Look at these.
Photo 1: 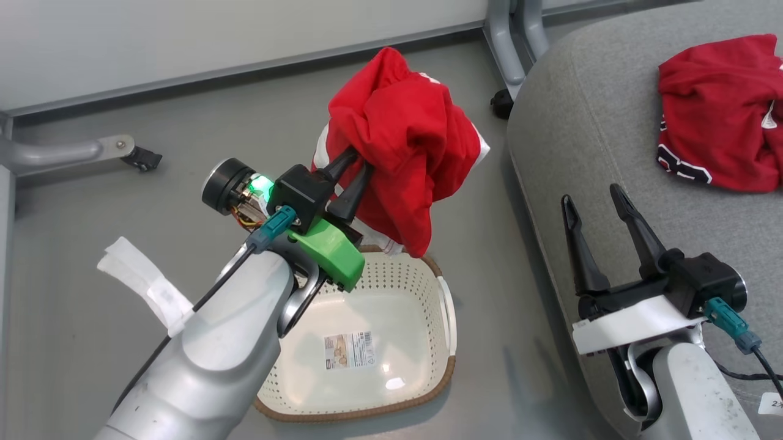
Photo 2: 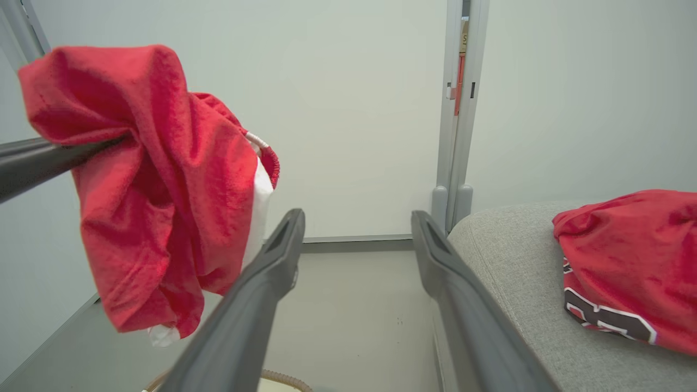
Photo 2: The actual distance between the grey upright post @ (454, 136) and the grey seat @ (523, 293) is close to 47.0 cm.
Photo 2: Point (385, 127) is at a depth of 65.8 cm.
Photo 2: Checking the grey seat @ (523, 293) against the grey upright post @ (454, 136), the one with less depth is the grey seat.
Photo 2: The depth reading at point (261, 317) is 6.9 cm.
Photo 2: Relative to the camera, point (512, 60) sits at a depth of 57.0 cm.
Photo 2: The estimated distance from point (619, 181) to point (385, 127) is 63.7 cm.
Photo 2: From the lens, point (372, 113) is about 64.4 cm away.
